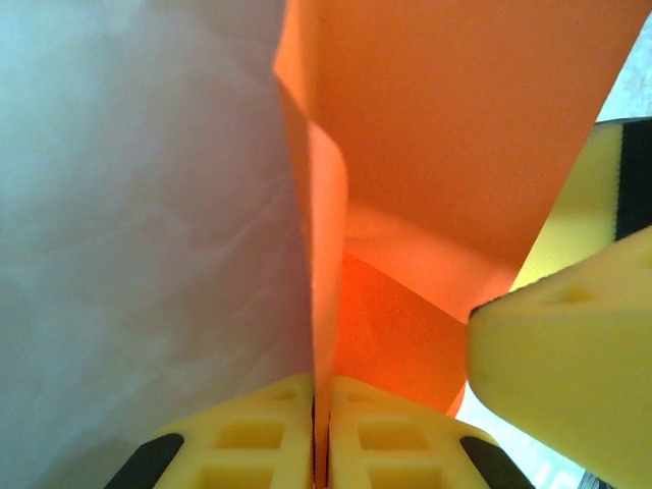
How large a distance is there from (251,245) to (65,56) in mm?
47

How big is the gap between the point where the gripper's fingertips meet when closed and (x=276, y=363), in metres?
0.013

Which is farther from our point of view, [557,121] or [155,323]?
[557,121]

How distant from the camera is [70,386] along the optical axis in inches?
2.74

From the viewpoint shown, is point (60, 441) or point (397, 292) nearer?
point (60, 441)

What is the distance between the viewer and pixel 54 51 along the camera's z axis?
61mm

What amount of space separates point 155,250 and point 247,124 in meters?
0.032

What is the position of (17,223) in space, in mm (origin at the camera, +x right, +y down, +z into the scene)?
(-47, -4, 61)

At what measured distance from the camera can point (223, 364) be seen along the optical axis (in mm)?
89

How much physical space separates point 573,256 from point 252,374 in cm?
8.8

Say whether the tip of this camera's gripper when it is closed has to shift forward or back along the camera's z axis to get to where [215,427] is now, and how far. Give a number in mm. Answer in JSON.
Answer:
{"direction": "back", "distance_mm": 28}

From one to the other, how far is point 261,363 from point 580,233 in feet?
0.292

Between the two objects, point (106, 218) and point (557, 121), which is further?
point (557, 121)

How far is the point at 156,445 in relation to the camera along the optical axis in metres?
0.060

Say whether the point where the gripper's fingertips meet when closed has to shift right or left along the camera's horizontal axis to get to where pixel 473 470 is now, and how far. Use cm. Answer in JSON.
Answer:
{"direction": "right", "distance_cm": 2.1}

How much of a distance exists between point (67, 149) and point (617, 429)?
87 mm

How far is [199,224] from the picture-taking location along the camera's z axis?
0.080 metres

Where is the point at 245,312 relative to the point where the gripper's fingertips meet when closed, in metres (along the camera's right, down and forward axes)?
(-0.017, -0.020, -0.004)

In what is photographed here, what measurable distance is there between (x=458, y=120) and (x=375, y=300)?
0.048 metres

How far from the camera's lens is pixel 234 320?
0.089 meters

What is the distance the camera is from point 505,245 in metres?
0.102

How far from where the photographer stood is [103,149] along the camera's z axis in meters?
0.067

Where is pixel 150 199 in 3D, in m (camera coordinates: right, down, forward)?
(-0.031, -0.009, 0.073)

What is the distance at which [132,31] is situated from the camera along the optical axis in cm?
6.7

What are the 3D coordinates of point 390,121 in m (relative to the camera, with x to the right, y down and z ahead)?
(0.017, -0.030, 0.095)
